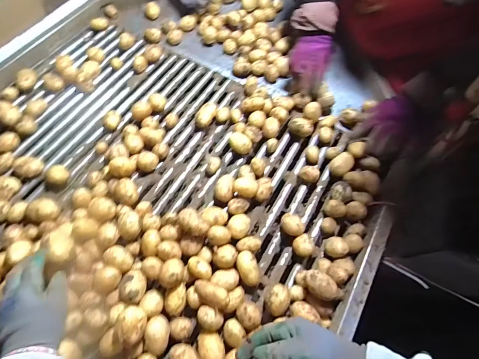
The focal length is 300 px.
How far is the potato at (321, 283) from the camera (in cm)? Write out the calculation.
Endpoints: (306, 271), (339, 299)
Real span: about 7.5 cm
Apparent span = sqrt((339 - 306)^2 + (299 - 271)^2) = 43 px
Distance = focal length * real span / apparent span = 300 * 7.5 / 43 = 52.3 cm
